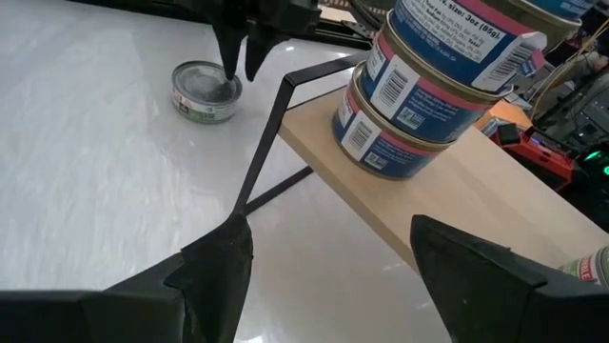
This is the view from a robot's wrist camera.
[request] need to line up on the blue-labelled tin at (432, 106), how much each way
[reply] right by 2.3 in, up by 1.2 in
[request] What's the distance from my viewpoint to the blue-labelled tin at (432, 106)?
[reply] 6.7 in
